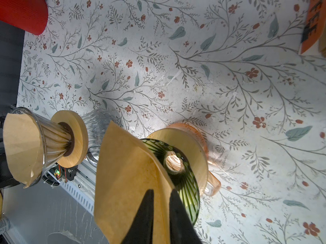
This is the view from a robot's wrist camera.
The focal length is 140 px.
1. I want to know how far pixel [195, 133] is from the camera. Report lengths in millimetres. Number only.
261
2. hey which is further back, pixel [52, 234] or pixel [217, 153]
pixel [52, 234]
3. Need depth of pixel [31, 194] from the camera. Report lengths in millimetres. Number only.
515
